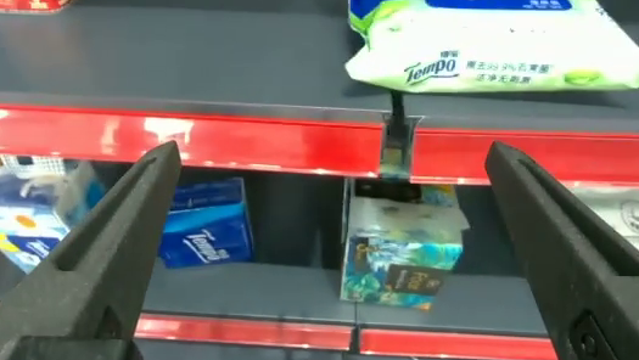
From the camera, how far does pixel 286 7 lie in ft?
1.22

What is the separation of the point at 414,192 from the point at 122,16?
14.63 inches

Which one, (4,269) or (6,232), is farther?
(4,269)

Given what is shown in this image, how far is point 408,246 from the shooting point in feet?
1.52

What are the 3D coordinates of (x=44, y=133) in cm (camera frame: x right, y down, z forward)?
(-20.0, -3.4, 28.2)

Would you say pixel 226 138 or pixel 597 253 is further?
pixel 226 138

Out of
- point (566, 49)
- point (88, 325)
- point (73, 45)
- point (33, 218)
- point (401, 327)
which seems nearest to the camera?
point (88, 325)

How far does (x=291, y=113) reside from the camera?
0.28 m

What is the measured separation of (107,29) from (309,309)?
18.17 inches

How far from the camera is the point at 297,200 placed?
736 mm

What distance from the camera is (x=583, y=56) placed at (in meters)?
0.26

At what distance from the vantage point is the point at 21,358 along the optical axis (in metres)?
0.06

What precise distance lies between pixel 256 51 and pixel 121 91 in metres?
0.11

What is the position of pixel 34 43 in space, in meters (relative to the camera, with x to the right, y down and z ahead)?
(-0.242, -0.117, 0.328)

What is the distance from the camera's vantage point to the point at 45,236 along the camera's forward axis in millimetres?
524

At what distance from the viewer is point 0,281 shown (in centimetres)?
63.0

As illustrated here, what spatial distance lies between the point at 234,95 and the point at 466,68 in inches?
6.29
